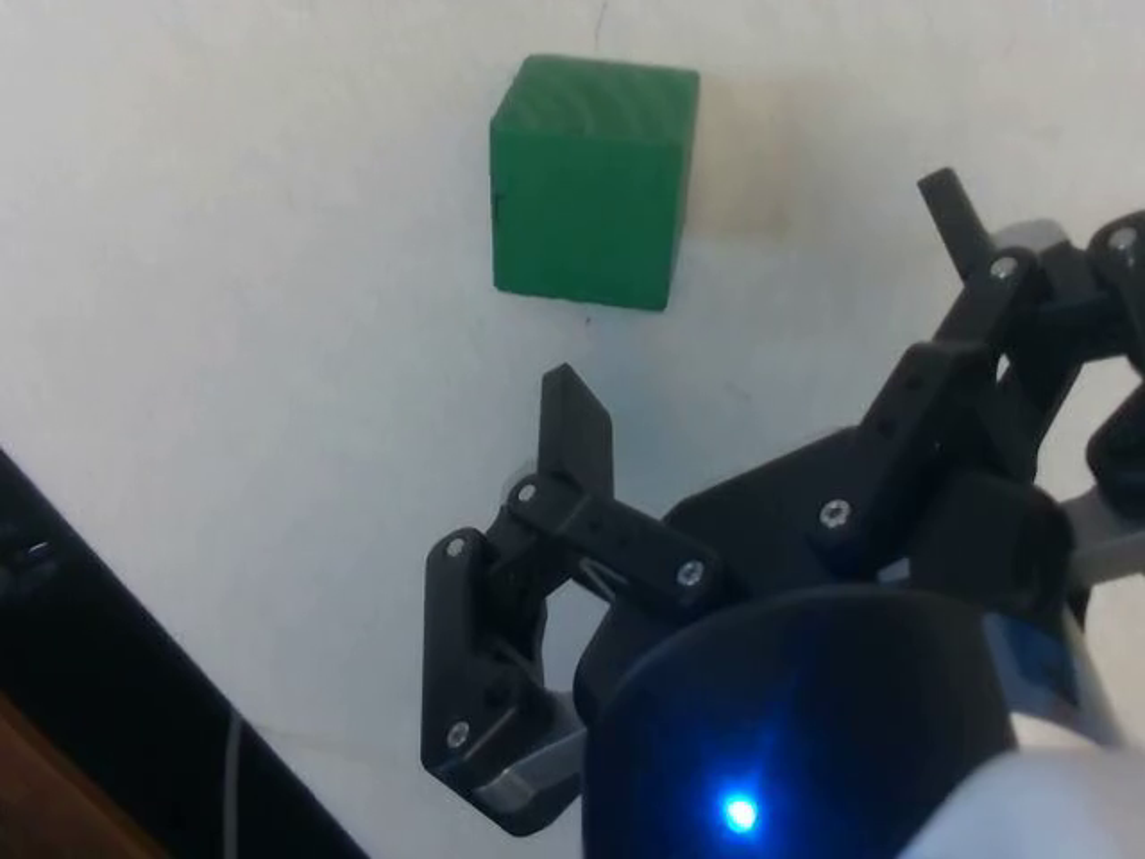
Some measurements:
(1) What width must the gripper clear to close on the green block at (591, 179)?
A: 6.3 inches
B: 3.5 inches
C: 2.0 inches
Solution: C
